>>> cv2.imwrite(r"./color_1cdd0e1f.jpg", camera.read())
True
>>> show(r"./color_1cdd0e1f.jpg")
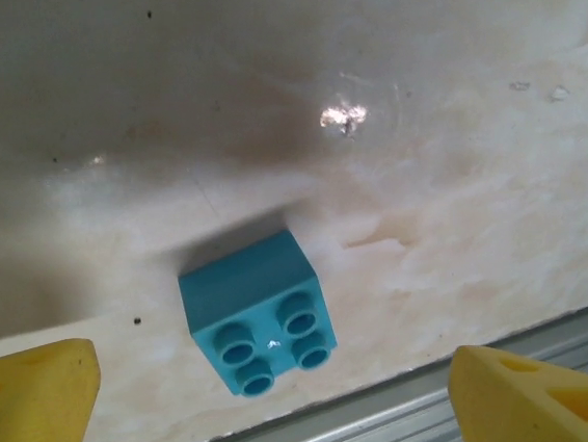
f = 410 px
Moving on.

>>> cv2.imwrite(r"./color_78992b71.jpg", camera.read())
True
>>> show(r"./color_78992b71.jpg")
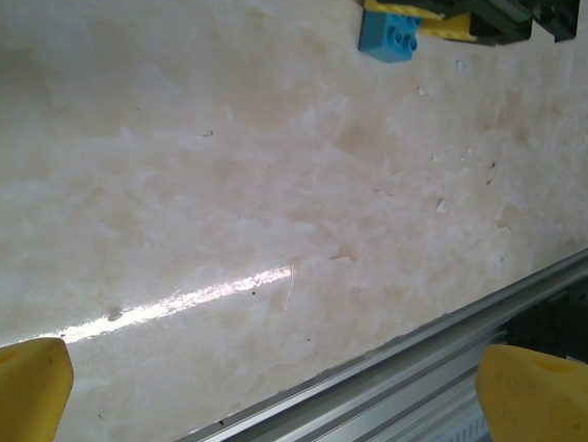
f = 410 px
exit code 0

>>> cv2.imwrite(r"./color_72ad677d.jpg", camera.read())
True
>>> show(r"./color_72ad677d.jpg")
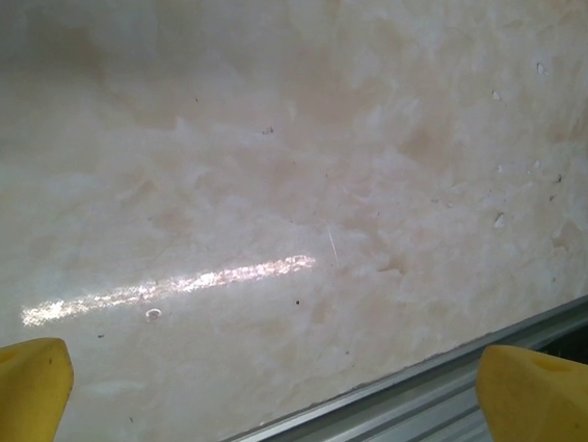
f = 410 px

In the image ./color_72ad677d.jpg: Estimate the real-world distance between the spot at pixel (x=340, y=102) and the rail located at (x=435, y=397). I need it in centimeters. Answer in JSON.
{"answer_cm": 25.9}
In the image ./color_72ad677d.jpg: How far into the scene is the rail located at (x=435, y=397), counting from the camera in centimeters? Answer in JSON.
{"answer_cm": 34.4}
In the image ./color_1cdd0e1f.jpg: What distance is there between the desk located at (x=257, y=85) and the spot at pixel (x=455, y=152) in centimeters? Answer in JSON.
{"answer_cm": 6.2}
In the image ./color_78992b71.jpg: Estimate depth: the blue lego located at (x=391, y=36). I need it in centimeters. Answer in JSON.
{"answer_cm": 25.5}
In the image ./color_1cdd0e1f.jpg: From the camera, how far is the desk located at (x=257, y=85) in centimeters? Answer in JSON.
{"answer_cm": 8.2}
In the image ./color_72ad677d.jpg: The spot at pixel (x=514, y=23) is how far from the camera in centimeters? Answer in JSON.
{"answer_cm": 27.9}
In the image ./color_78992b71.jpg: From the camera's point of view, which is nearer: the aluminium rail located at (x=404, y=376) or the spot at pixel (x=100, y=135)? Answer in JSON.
{"answer": "spot at pixel (x=100, y=135)"}
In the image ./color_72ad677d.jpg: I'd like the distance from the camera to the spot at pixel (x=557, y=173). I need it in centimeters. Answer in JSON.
{"answer_cm": 35.4}
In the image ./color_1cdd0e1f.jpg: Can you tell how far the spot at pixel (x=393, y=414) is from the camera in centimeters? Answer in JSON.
{"answer_cm": 21.2}
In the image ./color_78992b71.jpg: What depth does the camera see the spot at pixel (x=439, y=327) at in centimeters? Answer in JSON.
{"answer_cm": 38.0}
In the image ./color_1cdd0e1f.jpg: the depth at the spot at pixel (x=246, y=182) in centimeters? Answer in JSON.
{"answer_cm": 9.5}
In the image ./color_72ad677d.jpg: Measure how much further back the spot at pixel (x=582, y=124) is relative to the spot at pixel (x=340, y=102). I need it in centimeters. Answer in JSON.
{"answer_cm": 13.2}
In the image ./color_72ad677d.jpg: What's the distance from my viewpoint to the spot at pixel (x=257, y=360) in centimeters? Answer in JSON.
{"answer_cm": 23.6}
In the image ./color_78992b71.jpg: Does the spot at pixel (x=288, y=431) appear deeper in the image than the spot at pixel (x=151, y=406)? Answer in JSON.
{"answer": true}
